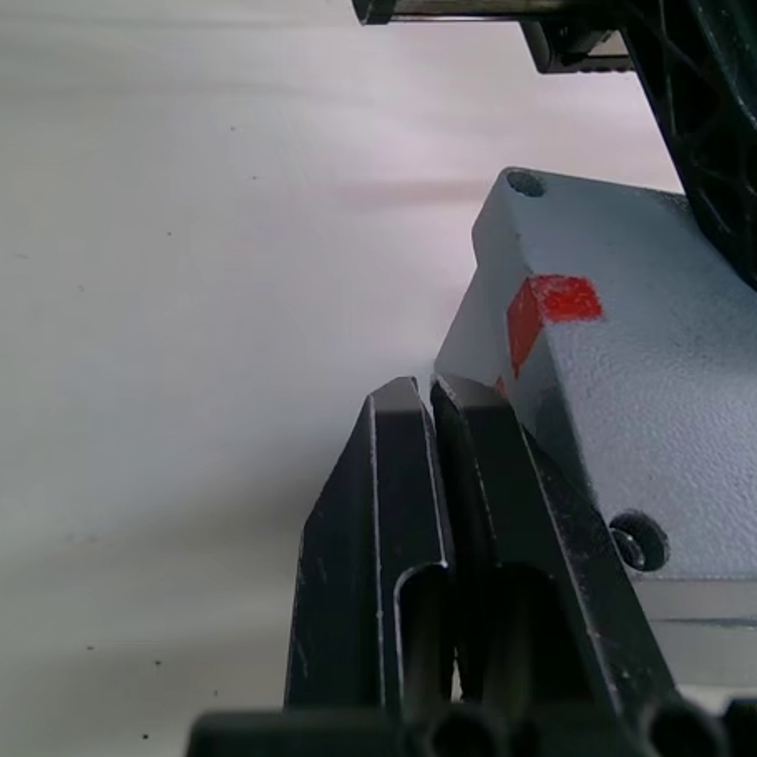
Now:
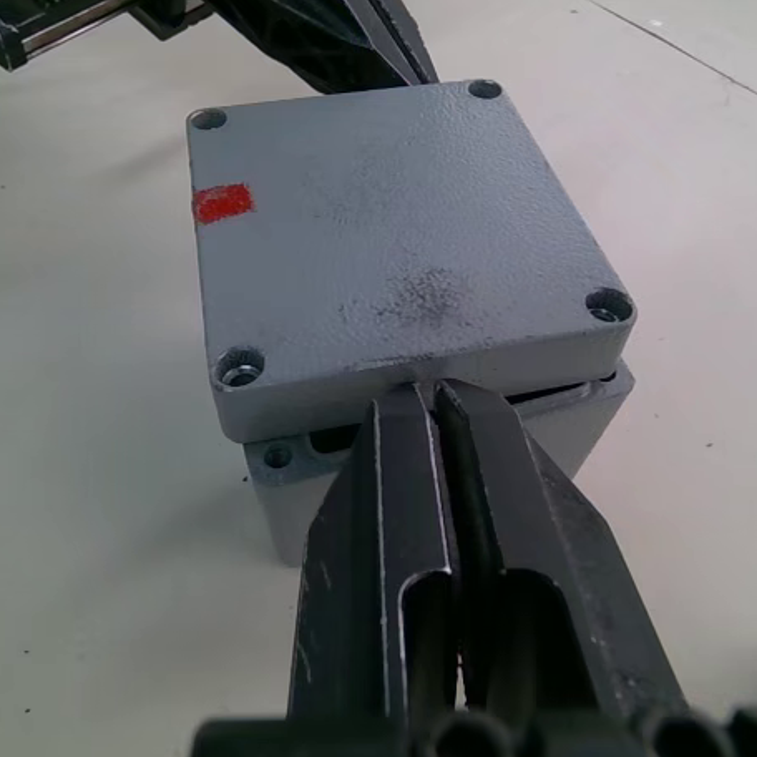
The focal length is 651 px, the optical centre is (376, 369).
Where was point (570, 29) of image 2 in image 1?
out of view
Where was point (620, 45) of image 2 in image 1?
out of view
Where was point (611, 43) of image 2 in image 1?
out of view
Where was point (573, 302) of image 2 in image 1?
out of view
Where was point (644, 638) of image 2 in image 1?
on the gripper
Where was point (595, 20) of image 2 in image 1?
out of view
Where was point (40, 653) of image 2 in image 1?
[179, 679]
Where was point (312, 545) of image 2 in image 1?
on the gripper
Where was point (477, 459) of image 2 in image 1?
on the gripper
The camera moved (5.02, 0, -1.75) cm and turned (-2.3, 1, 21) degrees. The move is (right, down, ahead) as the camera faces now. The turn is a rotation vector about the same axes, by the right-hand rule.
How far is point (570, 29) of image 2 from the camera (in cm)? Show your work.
In image 1: out of view, so can't triangulate
Depth by eye ≈ 27.5 cm
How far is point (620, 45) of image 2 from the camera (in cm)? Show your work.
In image 1: out of view, so can't triangulate
Depth by eye ≈ 26.8 cm
